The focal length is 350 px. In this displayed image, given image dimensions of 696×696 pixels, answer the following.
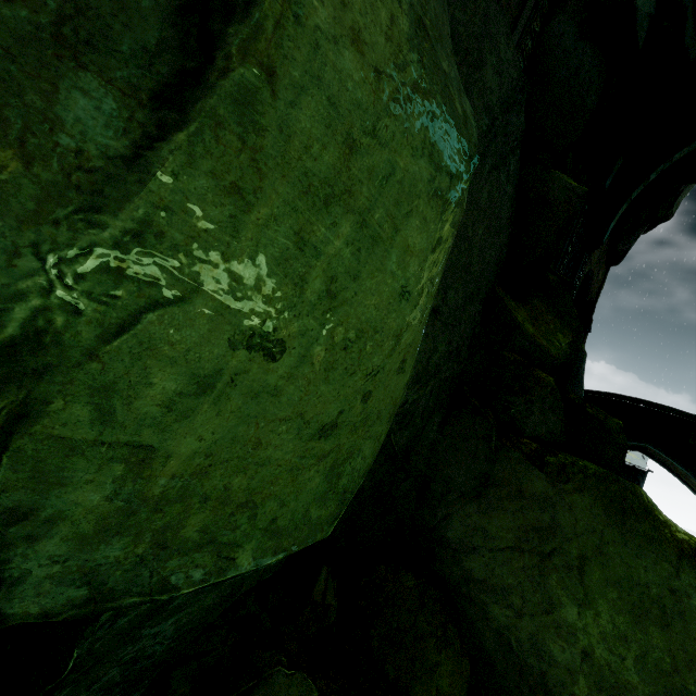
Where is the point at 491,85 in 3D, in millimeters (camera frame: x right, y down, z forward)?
(1515, -2781, 3686)

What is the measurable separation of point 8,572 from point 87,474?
1.56 feet

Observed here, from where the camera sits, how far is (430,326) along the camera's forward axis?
13.1 feet

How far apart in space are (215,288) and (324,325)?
56cm

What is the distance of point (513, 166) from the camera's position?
15.4ft

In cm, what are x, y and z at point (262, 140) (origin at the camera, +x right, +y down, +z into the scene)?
(-28, -68, 114)

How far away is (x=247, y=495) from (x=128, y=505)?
56 centimetres

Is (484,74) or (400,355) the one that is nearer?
(400,355)

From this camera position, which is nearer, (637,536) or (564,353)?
(637,536)

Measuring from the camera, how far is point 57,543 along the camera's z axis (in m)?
1.28

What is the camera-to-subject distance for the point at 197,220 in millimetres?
1107

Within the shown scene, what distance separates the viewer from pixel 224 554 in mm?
1803

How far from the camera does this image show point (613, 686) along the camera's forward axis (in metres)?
3.23

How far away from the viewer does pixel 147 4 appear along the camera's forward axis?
3.49ft

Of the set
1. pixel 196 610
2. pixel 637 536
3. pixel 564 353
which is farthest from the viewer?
pixel 564 353

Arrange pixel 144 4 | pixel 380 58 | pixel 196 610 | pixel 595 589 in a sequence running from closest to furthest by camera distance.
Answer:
1. pixel 144 4
2. pixel 380 58
3. pixel 196 610
4. pixel 595 589

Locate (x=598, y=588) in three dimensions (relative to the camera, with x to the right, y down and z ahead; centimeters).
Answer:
(257, 247, 357)

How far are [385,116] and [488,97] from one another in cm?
311

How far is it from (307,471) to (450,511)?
2.93 metres

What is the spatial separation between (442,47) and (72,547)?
2.95 meters

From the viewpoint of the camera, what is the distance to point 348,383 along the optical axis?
1.89 metres

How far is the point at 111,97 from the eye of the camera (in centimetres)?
100

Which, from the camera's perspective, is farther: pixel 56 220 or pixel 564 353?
pixel 564 353
